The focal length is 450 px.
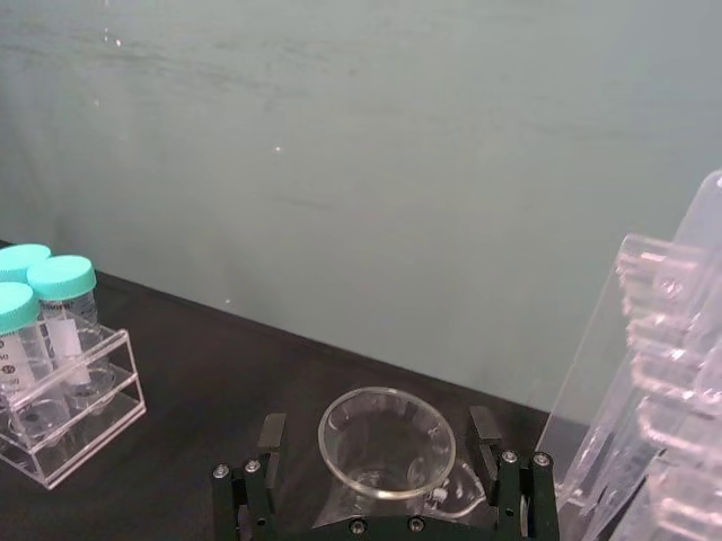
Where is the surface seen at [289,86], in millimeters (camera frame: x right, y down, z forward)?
(-110, -294, 700)

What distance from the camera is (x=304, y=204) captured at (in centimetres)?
79.4

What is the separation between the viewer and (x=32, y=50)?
2.803 ft

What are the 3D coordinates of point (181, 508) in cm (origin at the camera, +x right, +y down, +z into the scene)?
(-11.0, 14.6, 27.2)

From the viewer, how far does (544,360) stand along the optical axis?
0.774m

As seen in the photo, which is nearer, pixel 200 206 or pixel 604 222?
pixel 604 222

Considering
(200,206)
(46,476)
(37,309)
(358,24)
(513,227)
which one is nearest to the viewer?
(37,309)

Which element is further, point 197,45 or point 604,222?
point 197,45

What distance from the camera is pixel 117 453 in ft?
0.985

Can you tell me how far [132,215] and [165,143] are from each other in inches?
8.61

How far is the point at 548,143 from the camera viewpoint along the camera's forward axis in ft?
1.970

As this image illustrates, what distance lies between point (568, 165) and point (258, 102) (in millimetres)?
488

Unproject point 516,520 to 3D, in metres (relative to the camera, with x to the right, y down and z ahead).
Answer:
(0.041, 0.065, 0.114)

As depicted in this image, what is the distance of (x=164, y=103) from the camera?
801 mm

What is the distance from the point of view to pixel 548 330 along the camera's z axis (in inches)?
29.21

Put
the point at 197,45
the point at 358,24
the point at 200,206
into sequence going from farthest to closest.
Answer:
the point at 200,206
the point at 197,45
the point at 358,24

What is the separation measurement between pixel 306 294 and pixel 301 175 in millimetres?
250

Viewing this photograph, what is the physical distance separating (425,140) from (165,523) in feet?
1.869

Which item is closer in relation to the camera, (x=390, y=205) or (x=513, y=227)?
(x=513, y=227)

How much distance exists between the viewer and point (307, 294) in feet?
2.940

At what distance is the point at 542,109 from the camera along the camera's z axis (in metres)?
0.584

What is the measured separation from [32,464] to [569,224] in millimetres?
657

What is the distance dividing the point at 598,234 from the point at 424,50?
35.8cm
